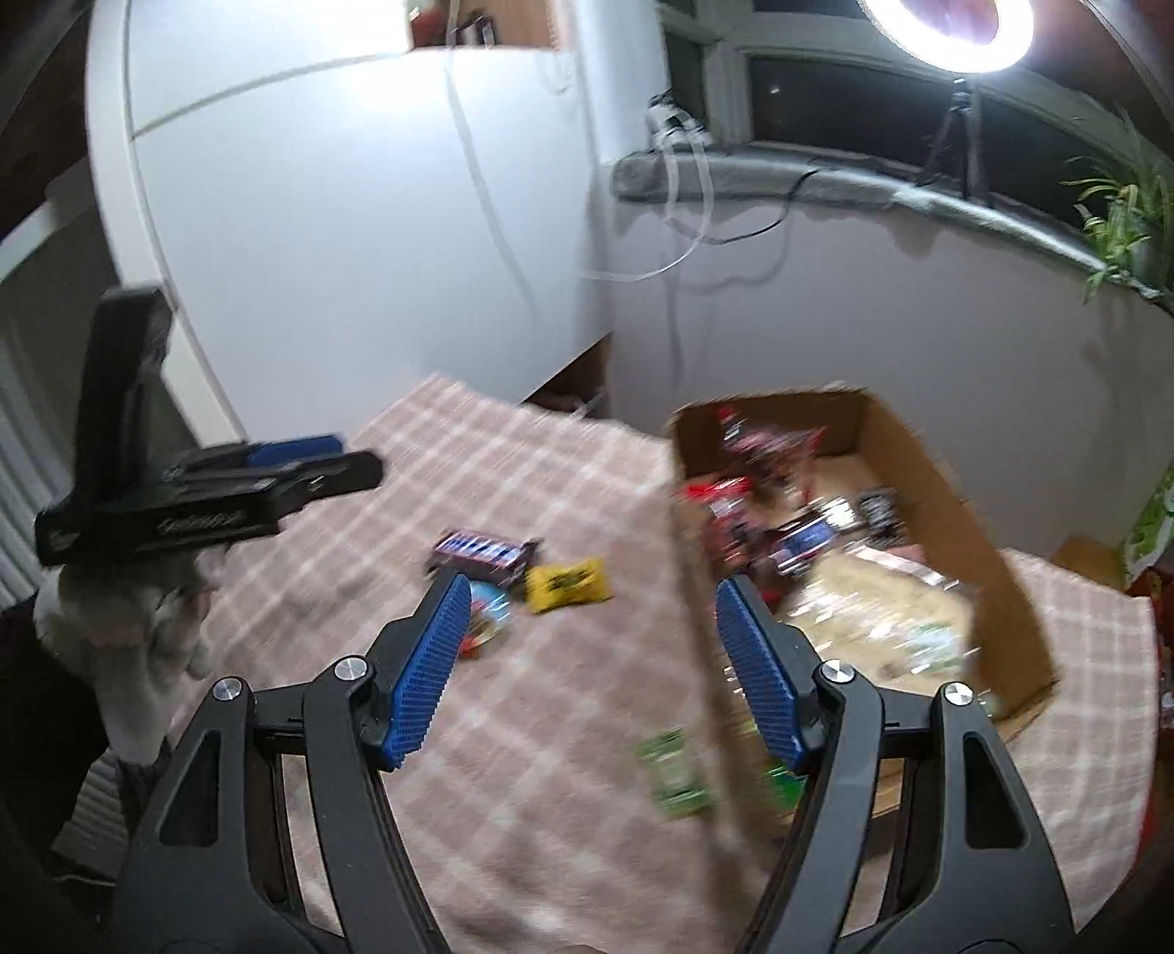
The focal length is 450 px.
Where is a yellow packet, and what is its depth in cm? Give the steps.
Location: (552, 588)
Opposite edges: (527, 591), (605, 577)
Size in pixels = √((605 - 527)² + (591 - 577)²) = 79 px
Real size ≈ 4.9 cm
Distance = focal length × real size / size in pixels = 450 × 4.9 / 79 = 27.9 cm
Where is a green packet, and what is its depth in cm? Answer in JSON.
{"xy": [679, 787], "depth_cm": 17.5}
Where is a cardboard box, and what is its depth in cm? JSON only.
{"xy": [866, 448], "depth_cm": 30.4}
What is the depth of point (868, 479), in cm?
29.8
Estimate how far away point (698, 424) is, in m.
0.303
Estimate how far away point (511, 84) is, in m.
0.434
